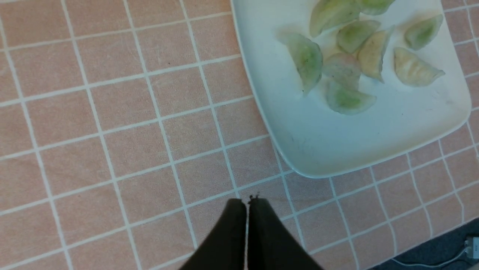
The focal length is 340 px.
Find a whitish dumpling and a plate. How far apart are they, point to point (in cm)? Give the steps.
Whitish dumpling: at (418, 74), depth: about 34.9 cm
Plate: at (330, 143), depth: about 32.8 cm
Gap across the image: about 11.9 cm
Depth gap = 34.9 - 32.8 = 2.1 cm
Straight-line distance = sqrt(gap across the image^2 + depth gap^2) = sqrt(11.9^2 + 2.1^2) = 12.1 cm
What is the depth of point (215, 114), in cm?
30.4
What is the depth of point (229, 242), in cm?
8.5
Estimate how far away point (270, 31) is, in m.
0.32
